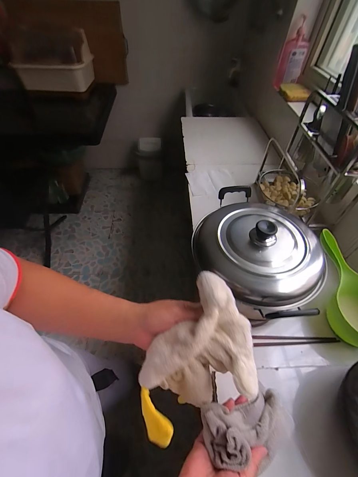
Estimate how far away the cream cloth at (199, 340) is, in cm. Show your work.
Edges: (200, 272), (200, 407)
Actual size: about 17.6 cm
Apparent size = 407 - 272 = 135 px
Focal length: about 220 px
Depth = focal length * actual size / apparent size = 220 * 17.6 / 135 = 28.7 cm
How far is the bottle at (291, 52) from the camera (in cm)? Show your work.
Edges: (303, 14), (278, 90)
Actual size: about 34.2 cm
Apparent size = sqrt((303 - 278)^2 + (90 - 14)^2) = 80 px
Depth = focal length * actual size / apparent size = 220 * 34.2 / 80 = 94.1 cm
